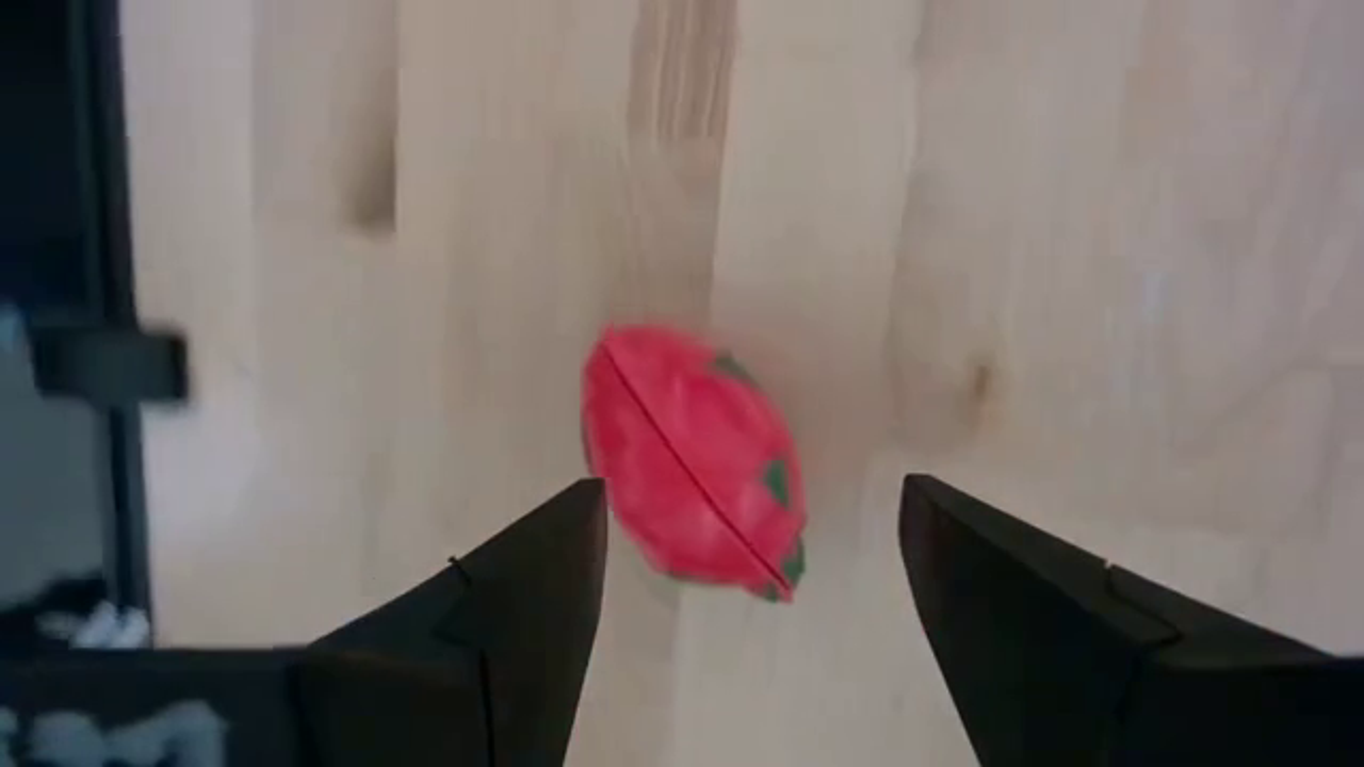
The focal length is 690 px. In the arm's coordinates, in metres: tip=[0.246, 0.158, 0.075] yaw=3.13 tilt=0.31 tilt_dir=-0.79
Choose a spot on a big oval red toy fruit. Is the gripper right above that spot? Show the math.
Big oval red toy fruit: pixel (693, 461)
Where the gripper would land: (779, 438)
Error right in the picture ~ -0.018 m
Error up in the picture ~ -0.004 m
Picture right, in the arm's axes = (cos(yaw), sin(yaw)) = (cos(3.13), sin(3.13)) = (-1.000, 0.012)
Picture up, in the arm's axes = (-sin(yaw), cos(yaw)) = (-0.012, -1.000)
Move = error right * picture right + error up * picture up = -0.018 * (-1.000, 0.012) + (-0.004) * (-0.012, -1.000) = (0.018, 0.004) m
New position = tip + move = (0.246, 0.158) + (0.018, 0.004) = (0.264, 0.162) m
Length of the move = sqrt(0.018**2 + 0.004**2) = 0.018 m
Lined up (within 0.02 m)? 0.018 < 0.02, so yes
